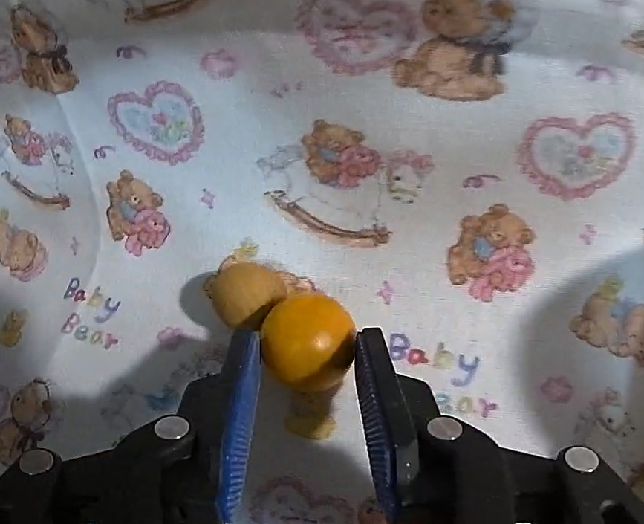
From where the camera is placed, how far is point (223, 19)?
0.337ft

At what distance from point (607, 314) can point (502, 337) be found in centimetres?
4.1

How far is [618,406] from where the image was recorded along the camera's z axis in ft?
0.39

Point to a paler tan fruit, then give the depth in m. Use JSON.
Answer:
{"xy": [242, 291], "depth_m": 0.139}

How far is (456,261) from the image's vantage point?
14.8 centimetres

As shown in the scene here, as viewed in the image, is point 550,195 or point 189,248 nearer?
point 550,195

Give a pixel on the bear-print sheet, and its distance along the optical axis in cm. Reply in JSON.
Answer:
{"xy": [456, 183], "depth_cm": 13.1}

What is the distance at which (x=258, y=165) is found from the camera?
0.14 m

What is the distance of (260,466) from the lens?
0.12 metres

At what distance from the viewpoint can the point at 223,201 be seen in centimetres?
15.6

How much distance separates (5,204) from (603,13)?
0.795 ft

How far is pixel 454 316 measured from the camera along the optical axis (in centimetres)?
14.7

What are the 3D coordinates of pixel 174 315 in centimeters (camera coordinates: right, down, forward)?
(-5.3, 2.0, 16.0)

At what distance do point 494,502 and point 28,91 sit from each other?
0.18m

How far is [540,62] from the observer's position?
3.73 inches

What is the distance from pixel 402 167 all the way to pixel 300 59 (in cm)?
4.4

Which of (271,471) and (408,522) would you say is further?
(271,471)

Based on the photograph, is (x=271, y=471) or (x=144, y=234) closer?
(x=271, y=471)

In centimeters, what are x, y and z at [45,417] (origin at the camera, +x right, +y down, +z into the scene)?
(-9.8, 5.8, 13.6)
